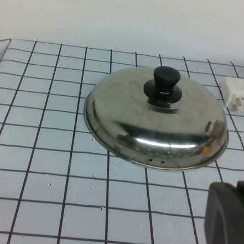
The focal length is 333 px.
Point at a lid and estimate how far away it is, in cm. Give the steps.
Location: (156, 121)
Edges: (84, 118), (226, 118)
Size in the image = 226 - 84 = 142 px
Physical size ≈ 21.2 cm
Depth = focal length * physical size / size in the image = 333 * 21.2 / 142 = 49.7 cm
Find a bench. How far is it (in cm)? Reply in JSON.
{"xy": [38, 151], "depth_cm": 43.9}
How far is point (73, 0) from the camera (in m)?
0.65
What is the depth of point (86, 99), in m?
0.54
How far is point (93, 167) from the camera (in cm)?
42.9
